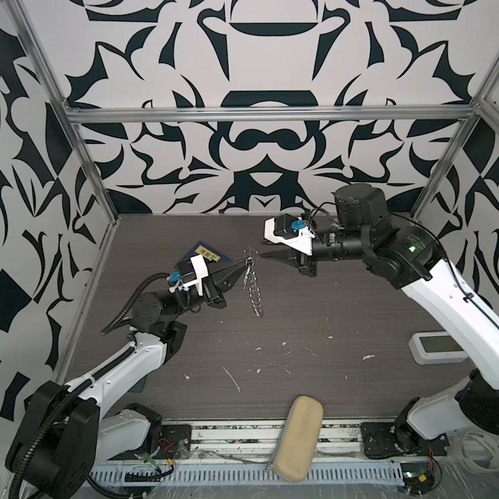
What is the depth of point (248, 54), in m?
0.833
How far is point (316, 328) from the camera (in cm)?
94.0
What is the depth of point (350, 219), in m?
0.478
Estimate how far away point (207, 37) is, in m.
0.804
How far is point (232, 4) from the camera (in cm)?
75.4
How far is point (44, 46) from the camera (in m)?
0.820
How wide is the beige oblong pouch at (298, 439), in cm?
8.7
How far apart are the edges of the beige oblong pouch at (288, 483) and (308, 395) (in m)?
0.184
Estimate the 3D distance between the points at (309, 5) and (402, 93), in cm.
36.4
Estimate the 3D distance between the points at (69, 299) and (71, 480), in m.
0.683
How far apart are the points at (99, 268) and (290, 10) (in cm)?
96.5
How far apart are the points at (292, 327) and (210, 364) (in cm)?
25.7
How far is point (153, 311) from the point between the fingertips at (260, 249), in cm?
21.9
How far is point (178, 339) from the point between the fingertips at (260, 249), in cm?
24.0
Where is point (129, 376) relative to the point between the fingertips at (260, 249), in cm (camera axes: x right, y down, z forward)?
-21.5, 20.7, -8.2
